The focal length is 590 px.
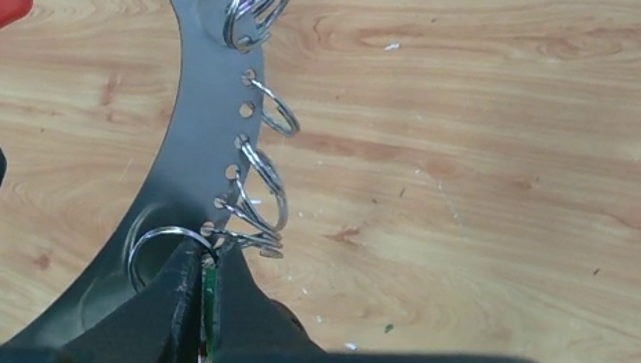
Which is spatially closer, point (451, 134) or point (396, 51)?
point (451, 134)

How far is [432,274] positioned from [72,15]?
47.6 centimetres

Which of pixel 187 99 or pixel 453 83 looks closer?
pixel 187 99

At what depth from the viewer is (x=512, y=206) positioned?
36.7 centimetres

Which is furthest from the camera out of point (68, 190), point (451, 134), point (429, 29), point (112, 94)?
point (112, 94)

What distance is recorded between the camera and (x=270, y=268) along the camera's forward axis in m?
0.400

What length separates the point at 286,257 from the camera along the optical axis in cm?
40.0

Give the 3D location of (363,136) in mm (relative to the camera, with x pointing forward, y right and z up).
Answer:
(420, 29, 31)

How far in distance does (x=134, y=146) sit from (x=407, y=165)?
0.236 metres

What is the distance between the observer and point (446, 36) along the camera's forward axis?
0.434 metres

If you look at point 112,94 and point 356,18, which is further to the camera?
point 112,94

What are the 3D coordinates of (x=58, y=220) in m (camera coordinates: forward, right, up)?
(0.487, -0.227, -0.034)

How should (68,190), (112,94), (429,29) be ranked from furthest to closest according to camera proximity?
(112,94) → (68,190) → (429,29)

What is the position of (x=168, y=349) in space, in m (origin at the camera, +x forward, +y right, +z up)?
(0.078, -0.021, -0.023)

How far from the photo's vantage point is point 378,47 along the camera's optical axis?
0.450 meters

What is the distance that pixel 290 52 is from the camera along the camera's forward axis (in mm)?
478

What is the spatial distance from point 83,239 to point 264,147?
17.1 cm

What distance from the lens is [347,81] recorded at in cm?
44.6

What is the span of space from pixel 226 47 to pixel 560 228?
27.1 centimetres

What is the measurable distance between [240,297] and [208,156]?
0.051 m

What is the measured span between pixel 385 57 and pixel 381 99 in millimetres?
37

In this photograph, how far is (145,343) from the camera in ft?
0.261

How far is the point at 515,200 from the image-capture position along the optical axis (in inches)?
14.50
